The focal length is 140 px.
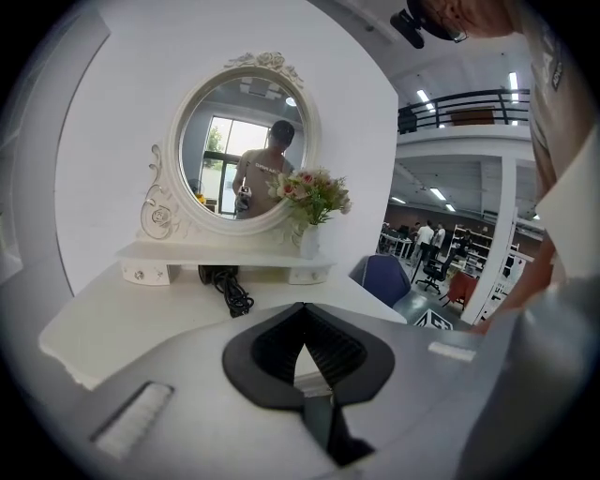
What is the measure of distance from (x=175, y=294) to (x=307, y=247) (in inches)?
17.31

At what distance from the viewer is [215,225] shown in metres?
0.433

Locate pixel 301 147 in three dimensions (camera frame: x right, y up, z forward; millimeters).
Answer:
(-3, 343, 490)

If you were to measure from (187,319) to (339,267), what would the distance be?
0.715 m

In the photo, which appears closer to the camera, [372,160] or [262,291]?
[262,291]

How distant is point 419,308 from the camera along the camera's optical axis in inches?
63.37

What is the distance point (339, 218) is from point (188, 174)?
63.7 cm

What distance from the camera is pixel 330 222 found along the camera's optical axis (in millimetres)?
648

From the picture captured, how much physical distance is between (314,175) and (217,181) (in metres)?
0.322

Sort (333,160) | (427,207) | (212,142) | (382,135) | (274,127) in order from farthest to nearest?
1. (427,207)
2. (382,135)
3. (333,160)
4. (274,127)
5. (212,142)

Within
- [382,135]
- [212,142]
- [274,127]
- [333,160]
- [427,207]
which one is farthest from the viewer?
[427,207]

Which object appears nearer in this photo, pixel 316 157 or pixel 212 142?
pixel 212 142

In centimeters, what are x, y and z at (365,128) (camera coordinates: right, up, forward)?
(32.3, 55.7, 58.9)

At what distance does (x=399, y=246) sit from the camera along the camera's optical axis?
4586mm

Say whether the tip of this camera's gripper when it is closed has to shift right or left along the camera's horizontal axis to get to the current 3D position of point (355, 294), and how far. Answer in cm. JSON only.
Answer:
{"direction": "right", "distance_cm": 18.9}

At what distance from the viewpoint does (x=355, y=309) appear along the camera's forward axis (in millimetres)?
399

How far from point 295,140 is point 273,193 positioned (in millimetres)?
225

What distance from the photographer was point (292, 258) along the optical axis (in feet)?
1.627

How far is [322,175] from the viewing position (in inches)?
16.16

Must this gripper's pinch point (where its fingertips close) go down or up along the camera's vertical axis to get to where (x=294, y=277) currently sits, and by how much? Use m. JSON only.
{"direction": "down", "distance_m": 0.085}

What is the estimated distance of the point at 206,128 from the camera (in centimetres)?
34.7

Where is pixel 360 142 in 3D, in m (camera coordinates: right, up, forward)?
(0.289, 0.474, 0.599)

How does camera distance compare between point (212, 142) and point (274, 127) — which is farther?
point (274, 127)

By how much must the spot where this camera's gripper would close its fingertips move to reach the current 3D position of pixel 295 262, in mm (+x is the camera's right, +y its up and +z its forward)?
(-30, -31, 365)

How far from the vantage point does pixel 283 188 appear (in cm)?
41.6

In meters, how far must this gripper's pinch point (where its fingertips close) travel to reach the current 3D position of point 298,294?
0.354

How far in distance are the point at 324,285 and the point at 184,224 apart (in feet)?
1.783
